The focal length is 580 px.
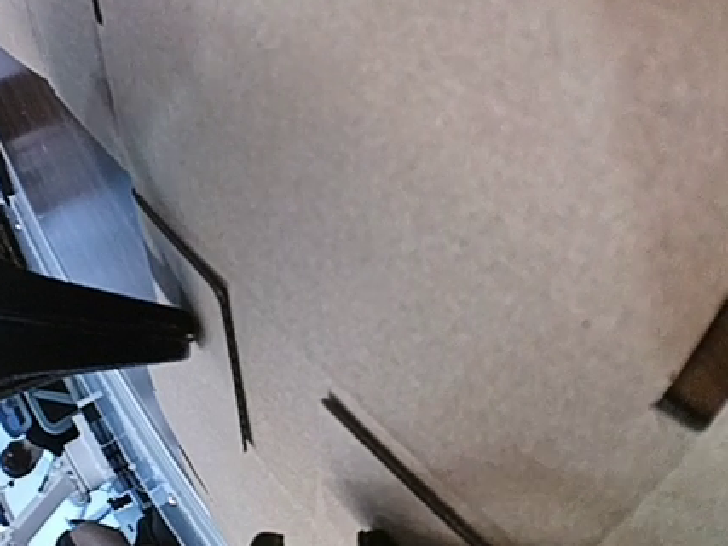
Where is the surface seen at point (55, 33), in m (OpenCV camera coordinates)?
(-0.084, -0.066, 0.133)

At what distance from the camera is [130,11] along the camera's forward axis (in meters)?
0.085

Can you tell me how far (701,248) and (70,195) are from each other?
220 mm

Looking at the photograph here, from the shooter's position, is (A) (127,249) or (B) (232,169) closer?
(B) (232,169)

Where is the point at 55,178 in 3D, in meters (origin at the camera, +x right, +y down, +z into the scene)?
(-0.129, -0.039, 0.216)

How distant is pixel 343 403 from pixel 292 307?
16 millimetres

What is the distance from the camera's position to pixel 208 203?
93 millimetres

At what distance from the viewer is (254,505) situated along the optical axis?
17.1 cm

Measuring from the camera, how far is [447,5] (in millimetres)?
41

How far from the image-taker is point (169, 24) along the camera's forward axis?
76 mm

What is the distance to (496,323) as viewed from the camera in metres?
0.052

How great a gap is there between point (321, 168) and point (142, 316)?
0.222 feet

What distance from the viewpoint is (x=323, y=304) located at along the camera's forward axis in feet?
0.253

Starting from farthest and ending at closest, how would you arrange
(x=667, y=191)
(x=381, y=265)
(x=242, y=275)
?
1. (x=242, y=275)
2. (x=381, y=265)
3. (x=667, y=191)

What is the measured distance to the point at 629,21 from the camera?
0.100 feet

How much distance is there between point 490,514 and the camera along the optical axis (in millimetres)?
67

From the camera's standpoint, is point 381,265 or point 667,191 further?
point 381,265

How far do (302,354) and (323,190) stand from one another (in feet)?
0.108

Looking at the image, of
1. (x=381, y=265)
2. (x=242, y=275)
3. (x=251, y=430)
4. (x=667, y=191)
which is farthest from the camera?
(x=251, y=430)

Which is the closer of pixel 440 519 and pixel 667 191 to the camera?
pixel 667 191

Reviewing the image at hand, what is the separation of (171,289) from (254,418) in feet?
0.124

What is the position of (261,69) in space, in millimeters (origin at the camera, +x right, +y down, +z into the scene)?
(-12, -24, 63)

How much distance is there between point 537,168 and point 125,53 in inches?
3.37
